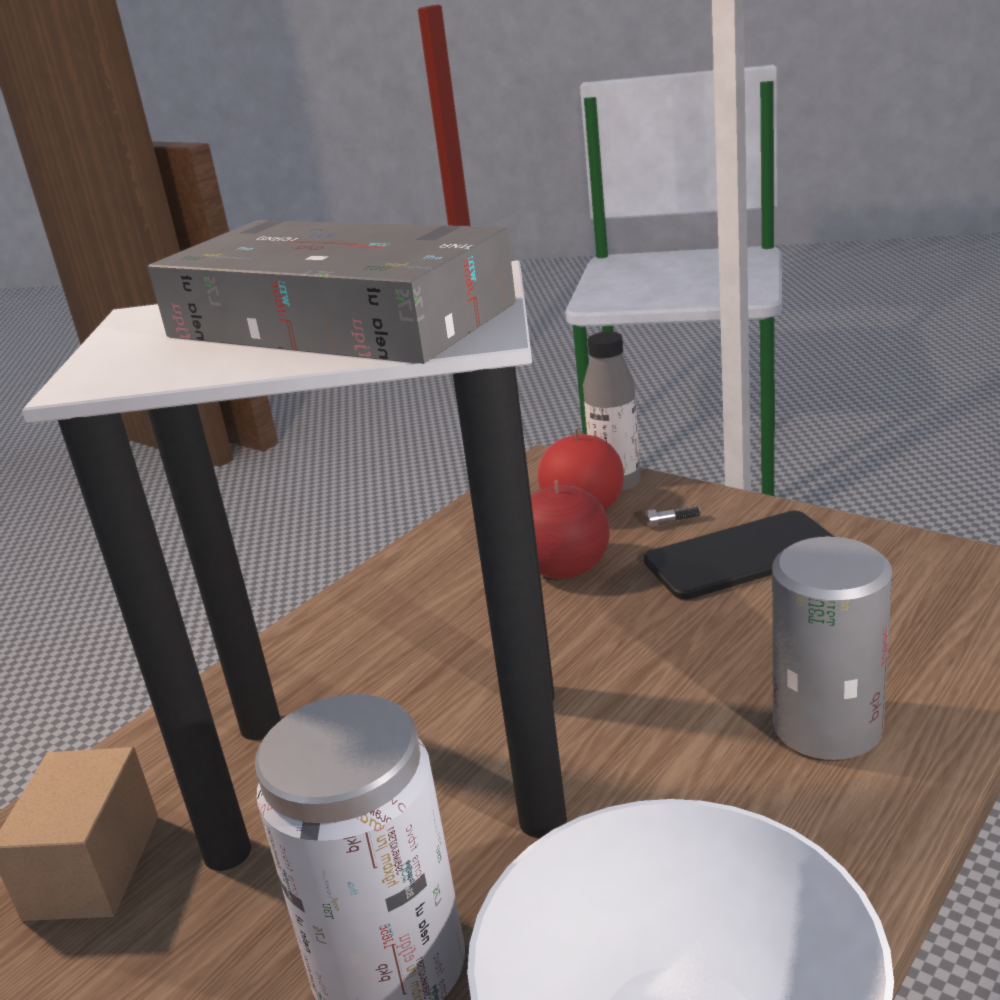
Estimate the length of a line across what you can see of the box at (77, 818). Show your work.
Physical size ~ 9.5 cm
Endpoints: (75, 751), (82, 917)
Size in the image = sqrt((82 - 75)**2 + (917 - 751)**2) = 166 px
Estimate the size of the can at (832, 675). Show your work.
Physical size ~ 13.2 cm
Endpoints: (832, 537), (832, 759)
Size in the image = 759 - 537 = 222 px
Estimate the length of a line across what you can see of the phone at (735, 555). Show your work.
Physical size ~ 14.4 cm
Endpoints: (658, 577), (826, 530)
Size in the image = sqrt((826 - 658)**2 + (577 - 530)**2) = 174 px
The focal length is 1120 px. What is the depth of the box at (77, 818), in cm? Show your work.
Depth = focal length * physical size / size in the image = 1120 * 9.5 / 166 = 64.1 cm
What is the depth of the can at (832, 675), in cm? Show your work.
Depth = focal length * physical size / size in the image = 1120 * 13.2 / 222 = 66.6 cm
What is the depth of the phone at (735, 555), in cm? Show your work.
Depth = focal length * physical size / size in the image = 1120 * 14.4 / 174 = 92.7 cm
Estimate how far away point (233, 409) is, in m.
3.00
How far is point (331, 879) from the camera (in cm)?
49.2
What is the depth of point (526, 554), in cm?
56.0
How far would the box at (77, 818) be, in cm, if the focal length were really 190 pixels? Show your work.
Depth = focal length * physical size / size in the image = 190 * 9.5 / 166 = 10.9 cm
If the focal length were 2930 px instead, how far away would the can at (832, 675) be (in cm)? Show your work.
Depth = focal length * physical size / size in the image = 2930 * 13.2 / 222 = 174.2 cm
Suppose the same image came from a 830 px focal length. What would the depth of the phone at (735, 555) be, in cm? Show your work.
Depth = focal length * physical size / size in the image = 830 * 14.4 / 174 = 68.7 cm
